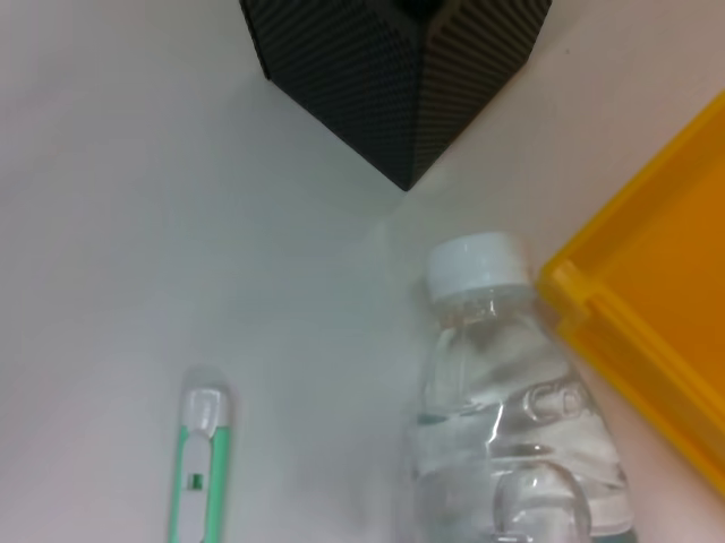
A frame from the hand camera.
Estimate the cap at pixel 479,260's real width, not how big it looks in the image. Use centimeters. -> 1.5
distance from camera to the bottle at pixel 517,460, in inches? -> 7.4
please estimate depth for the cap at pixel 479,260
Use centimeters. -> 20.0
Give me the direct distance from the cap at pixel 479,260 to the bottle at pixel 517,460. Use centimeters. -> 5.7
